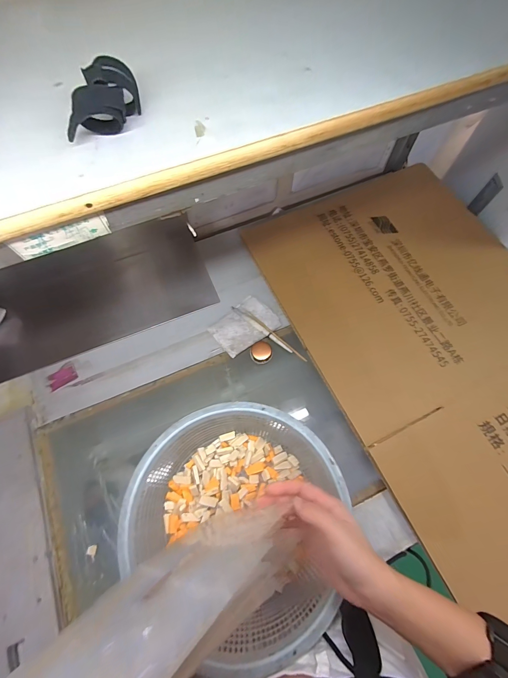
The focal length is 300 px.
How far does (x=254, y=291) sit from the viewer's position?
1.837 ft

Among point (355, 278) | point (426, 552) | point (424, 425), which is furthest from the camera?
point (355, 278)

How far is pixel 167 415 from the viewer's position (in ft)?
1.592

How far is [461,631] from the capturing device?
24.8cm

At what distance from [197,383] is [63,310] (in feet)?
1.042

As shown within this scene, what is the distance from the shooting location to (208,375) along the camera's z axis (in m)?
0.506

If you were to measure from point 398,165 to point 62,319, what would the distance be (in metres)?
0.746

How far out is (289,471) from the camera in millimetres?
428

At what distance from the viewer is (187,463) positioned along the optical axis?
429 mm

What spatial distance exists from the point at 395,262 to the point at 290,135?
425 mm

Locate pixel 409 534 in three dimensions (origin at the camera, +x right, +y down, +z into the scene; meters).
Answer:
(0.212, 0.266, 0.408)

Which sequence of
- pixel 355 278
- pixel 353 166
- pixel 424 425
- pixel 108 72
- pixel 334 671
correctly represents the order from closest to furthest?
pixel 108 72
pixel 334 671
pixel 424 425
pixel 355 278
pixel 353 166

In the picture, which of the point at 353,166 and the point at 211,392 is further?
the point at 353,166

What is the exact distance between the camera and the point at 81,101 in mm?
174

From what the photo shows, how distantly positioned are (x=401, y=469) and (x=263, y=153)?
0.444m

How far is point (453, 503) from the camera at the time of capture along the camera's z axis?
419 mm

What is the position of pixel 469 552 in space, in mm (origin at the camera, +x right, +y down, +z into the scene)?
(283, 279, 392)

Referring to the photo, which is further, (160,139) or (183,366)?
(183,366)

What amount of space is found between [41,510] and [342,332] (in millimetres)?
509

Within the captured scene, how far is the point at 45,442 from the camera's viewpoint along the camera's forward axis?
0.454 meters

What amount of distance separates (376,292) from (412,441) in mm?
252

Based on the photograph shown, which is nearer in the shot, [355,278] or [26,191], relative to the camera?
[26,191]

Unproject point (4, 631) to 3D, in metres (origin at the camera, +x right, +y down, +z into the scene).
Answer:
(-0.292, 0.342, 0.350)
